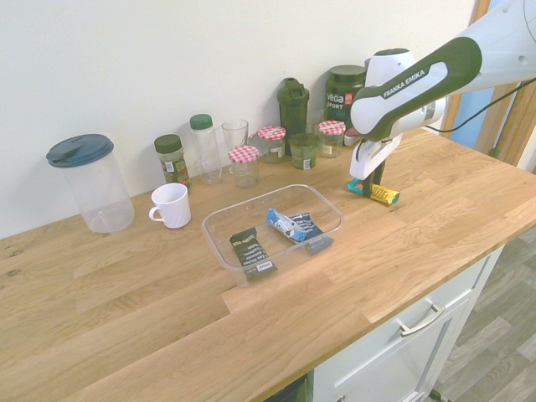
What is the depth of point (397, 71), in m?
0.622
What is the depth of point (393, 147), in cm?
80.9
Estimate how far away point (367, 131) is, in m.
0.588
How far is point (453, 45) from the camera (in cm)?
42.4
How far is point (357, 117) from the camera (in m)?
0.594
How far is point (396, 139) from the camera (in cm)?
80.6
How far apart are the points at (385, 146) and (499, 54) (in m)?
0.374
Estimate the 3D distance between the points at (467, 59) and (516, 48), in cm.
4.9
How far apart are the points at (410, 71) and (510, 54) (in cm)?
12.2
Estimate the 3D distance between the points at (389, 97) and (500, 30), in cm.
16.2
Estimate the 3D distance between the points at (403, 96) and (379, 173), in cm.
35.1
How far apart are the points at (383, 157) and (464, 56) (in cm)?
37.6
